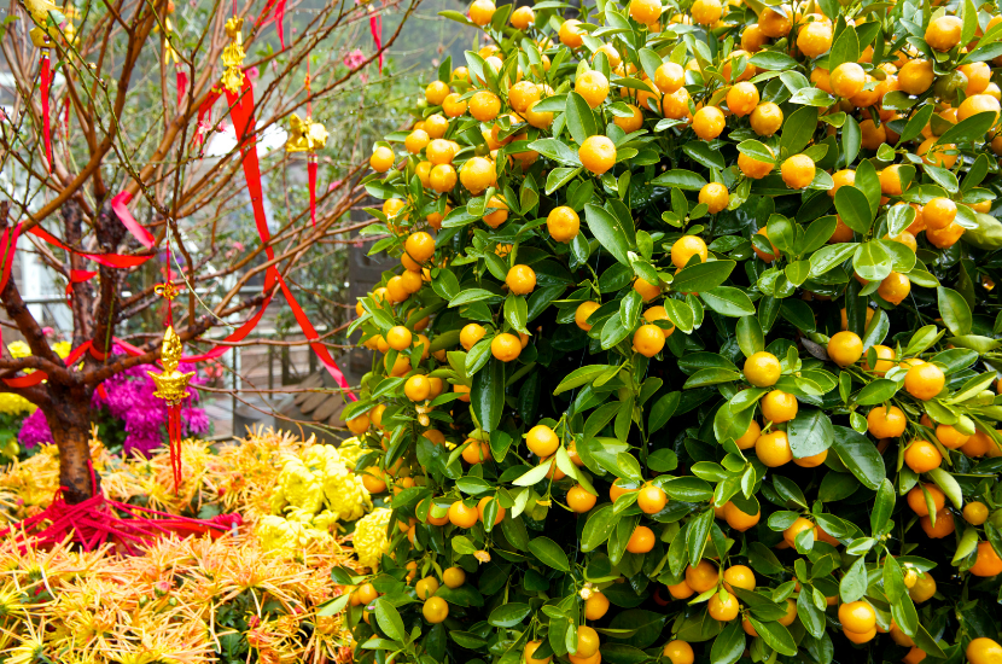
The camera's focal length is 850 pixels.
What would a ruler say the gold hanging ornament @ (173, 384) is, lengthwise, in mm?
Somewhere around 266 millimeters.
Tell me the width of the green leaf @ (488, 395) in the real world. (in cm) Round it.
Best guess: 3 centimeters.
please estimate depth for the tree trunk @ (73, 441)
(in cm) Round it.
123 centimeters.
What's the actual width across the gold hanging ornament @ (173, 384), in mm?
43 millimeters, roughly.
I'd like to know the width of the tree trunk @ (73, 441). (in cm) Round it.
5 centimeters or so.
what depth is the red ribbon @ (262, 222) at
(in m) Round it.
1.16 meters, roughly.
